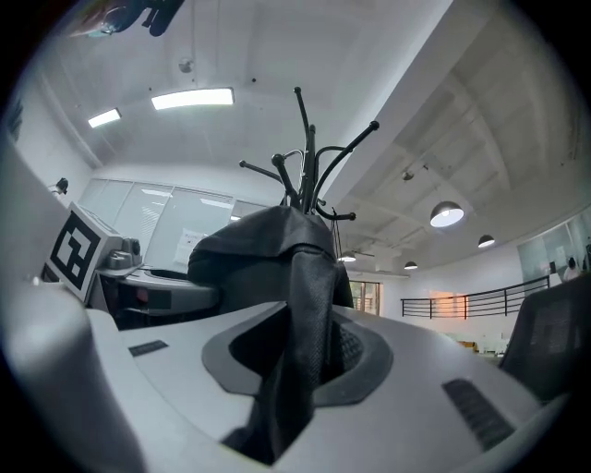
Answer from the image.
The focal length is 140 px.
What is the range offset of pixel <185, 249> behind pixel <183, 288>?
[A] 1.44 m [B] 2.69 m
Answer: A
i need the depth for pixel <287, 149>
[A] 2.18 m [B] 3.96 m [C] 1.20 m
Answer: A
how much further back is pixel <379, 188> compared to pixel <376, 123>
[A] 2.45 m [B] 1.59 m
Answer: A
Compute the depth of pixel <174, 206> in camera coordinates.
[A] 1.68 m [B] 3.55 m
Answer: A
